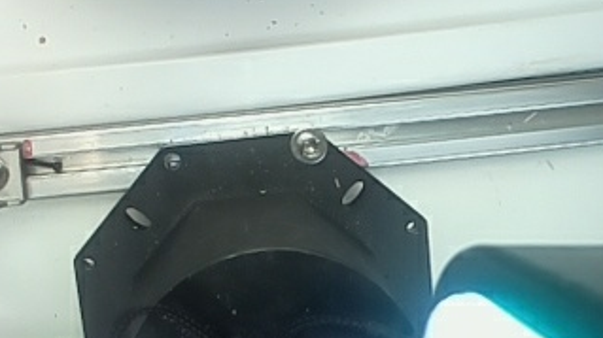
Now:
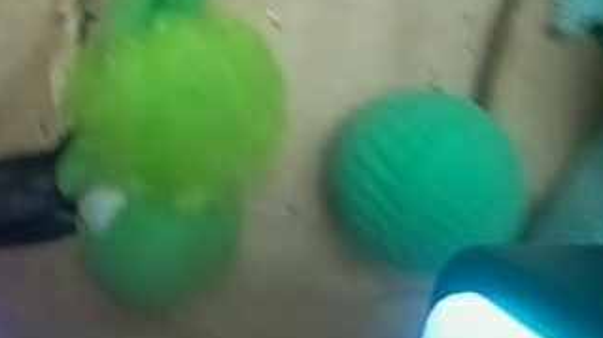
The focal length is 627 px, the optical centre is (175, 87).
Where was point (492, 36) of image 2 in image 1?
out of view
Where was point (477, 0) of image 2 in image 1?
out of view
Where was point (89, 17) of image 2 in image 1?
out of view
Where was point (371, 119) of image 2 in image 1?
out of view
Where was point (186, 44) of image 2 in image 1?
out of view
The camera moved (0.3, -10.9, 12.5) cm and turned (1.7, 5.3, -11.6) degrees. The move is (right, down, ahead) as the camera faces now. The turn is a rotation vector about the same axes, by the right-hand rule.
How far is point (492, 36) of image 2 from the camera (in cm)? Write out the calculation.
In image 1: out of view, so can't triangulate
Estimated depth: about 15.6 cm
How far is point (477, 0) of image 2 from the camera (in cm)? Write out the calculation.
In image 1: out of view, so can't triangulate
Estimated depth: about 15.5 cm
